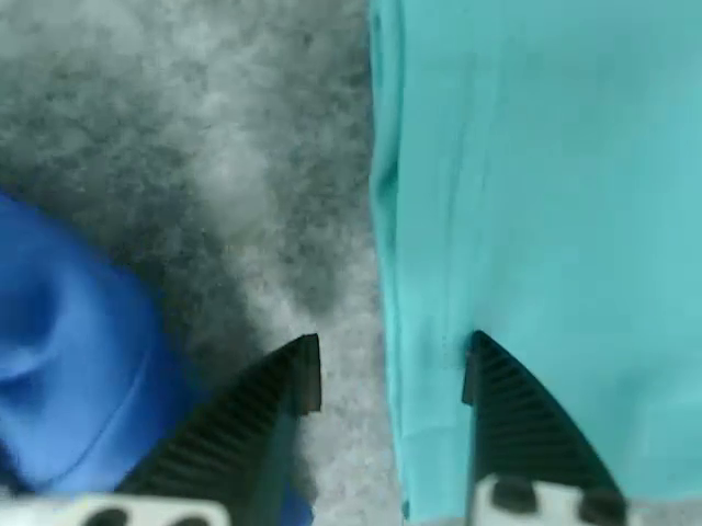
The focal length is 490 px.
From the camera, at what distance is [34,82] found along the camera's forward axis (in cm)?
10.2

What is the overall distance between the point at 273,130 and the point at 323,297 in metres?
0.044

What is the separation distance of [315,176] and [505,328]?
6.7 cm

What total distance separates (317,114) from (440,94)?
27 millimetres

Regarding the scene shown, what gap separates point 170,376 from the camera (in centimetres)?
10.2

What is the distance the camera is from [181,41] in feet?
0.327

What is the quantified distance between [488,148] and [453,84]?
17 millimetres

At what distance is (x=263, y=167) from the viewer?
0.112 m

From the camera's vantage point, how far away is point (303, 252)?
12.3 cm

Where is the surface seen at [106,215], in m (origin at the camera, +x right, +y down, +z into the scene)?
(-0.056, -0.011, 0.116)

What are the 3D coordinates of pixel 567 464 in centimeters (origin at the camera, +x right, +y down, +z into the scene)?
(3.7, 3.4, 8.3)

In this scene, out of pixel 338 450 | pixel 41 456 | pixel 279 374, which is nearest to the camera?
pixel 41 456

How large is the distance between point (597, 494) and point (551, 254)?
6.6cm

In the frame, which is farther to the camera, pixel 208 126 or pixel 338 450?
pixel 338 450

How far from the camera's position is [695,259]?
130 millimetres

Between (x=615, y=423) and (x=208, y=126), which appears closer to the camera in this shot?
(x=208, y=126)

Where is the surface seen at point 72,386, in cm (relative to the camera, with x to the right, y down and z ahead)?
(-4.7, 2.1, 8.6)

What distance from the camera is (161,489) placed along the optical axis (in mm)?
81

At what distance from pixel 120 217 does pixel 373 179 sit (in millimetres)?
60

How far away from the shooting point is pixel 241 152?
0.362ft

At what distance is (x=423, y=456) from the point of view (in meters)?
0.155

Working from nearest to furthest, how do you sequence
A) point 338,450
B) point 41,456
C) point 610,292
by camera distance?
point 41,456 < point 610,292 < point 338,450

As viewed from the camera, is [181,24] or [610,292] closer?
[181,24]
